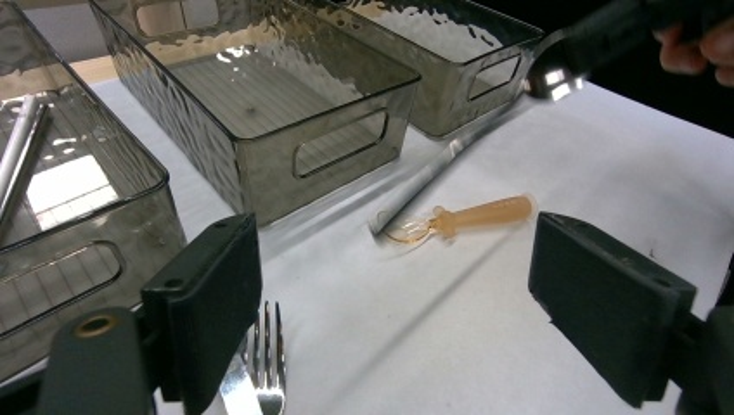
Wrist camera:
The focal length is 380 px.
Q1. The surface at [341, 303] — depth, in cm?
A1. Depth: 22.7 centimetres.

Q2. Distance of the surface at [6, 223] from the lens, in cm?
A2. Around 23.5 centimetres.

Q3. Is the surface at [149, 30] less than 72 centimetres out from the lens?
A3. yes

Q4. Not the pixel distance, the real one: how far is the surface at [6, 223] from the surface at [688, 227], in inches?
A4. About 19.8 inches.

